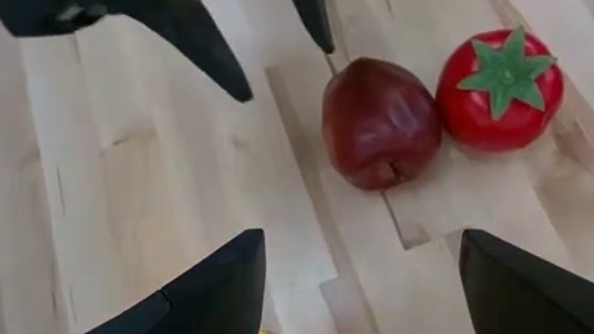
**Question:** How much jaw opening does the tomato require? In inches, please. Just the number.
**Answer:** 2.6

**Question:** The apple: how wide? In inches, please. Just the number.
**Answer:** 2.6

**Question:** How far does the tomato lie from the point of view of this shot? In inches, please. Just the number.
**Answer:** 9.7

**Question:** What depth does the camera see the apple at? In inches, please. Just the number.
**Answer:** 9.9

